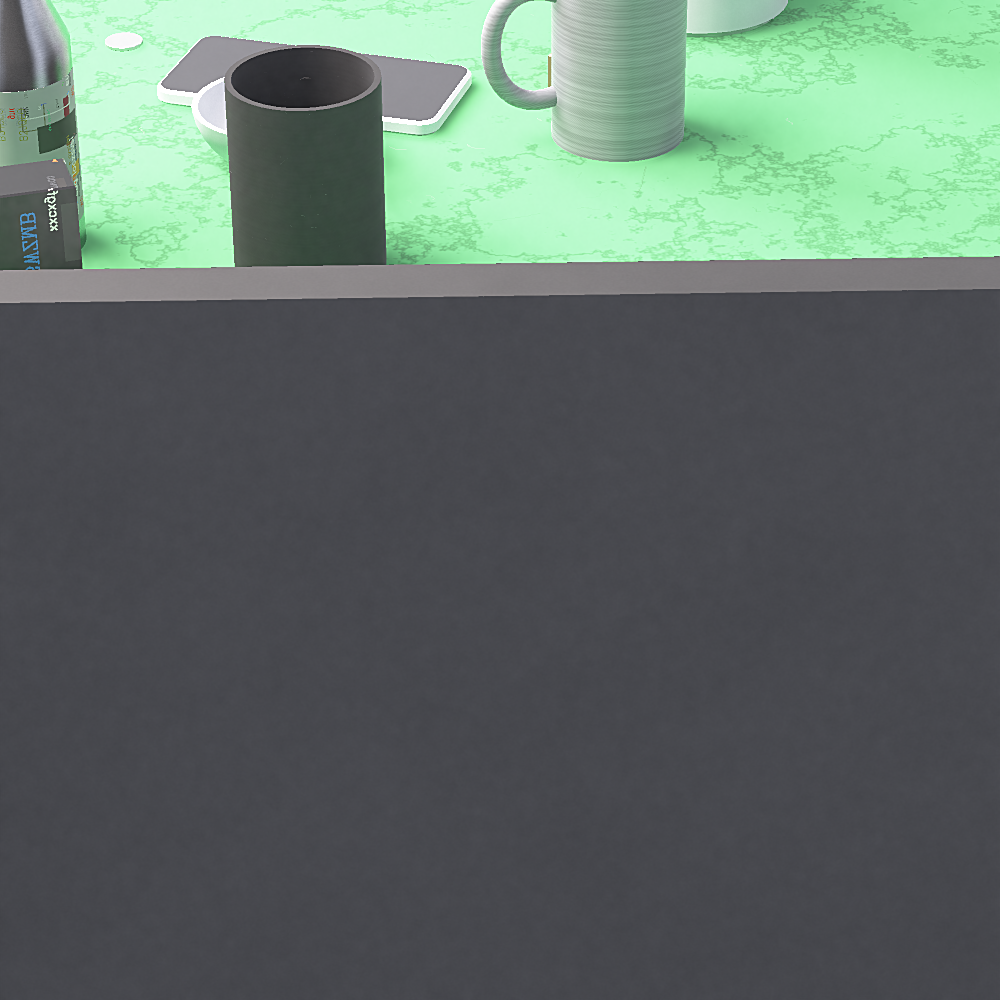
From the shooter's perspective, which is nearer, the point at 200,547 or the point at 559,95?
the point at 200,547

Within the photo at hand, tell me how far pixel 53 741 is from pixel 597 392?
0.683 feet

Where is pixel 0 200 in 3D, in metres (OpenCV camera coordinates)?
(-0.212, -0.127, 1.400)

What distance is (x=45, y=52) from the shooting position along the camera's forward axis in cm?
148.6

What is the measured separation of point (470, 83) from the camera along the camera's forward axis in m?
1.697

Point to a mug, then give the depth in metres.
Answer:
(306, 158), 1.460 metres

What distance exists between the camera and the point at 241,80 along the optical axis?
1.494 metres

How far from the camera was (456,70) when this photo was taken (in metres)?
1.697

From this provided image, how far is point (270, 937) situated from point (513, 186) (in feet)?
2.014

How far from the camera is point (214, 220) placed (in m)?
1.574

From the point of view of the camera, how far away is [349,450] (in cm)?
97.3

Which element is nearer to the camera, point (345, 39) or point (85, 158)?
point (85, 158)

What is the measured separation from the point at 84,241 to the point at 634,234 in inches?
10.20

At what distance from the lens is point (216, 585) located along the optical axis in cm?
99.7

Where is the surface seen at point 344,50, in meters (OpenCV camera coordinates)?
(-0.071, -0.205, 1.502)

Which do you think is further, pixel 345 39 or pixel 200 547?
pixel 345 39

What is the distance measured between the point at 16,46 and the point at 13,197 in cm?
10.9

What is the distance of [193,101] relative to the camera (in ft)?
5.302
